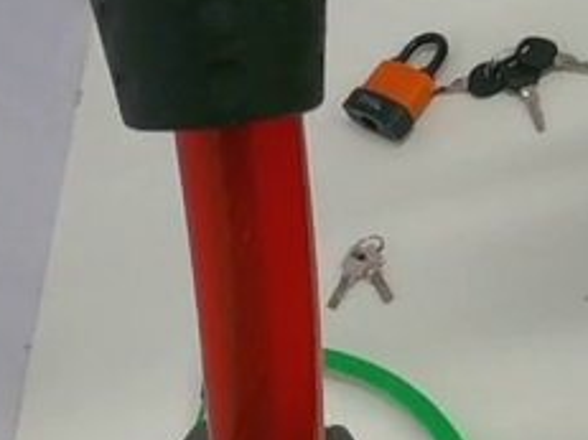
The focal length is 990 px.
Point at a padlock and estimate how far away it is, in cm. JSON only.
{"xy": [385, 105], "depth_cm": 60.3}
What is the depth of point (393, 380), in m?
0.530
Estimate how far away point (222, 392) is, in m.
0.105
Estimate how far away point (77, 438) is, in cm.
66.0
